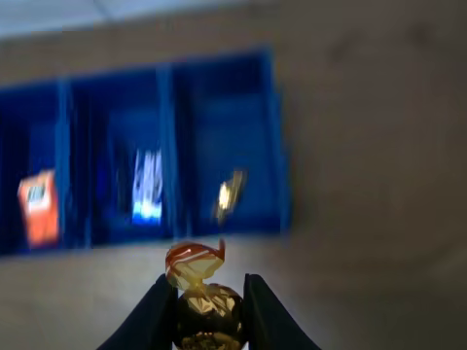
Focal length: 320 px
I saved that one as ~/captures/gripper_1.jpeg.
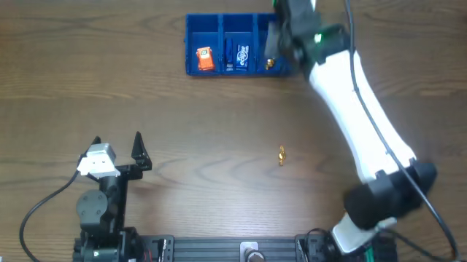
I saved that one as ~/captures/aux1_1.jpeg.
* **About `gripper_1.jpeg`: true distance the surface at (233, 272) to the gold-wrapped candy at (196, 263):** 25.3 cm
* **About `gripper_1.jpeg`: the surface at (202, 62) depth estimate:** 29.0 cm
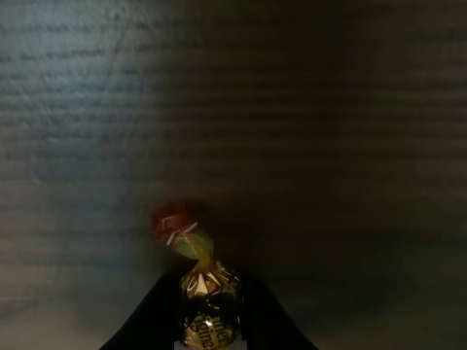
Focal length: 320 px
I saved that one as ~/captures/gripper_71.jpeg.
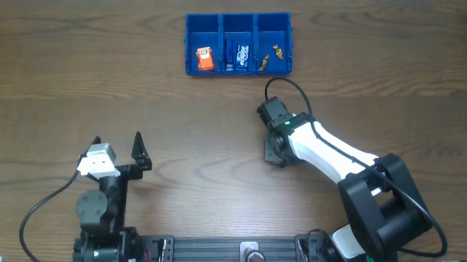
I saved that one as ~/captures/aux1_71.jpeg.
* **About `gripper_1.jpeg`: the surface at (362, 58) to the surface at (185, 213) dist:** 26.2 cm
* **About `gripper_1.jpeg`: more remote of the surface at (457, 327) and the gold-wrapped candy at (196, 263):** the surface at (457, 327)
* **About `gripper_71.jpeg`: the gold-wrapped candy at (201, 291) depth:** 8.4 cm
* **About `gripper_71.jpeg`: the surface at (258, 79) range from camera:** 7.5 cm
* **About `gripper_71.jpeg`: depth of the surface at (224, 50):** 7.2 cm
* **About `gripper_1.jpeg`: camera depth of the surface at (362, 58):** 36.7 cm
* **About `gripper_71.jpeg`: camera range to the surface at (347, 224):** 8.9 cm
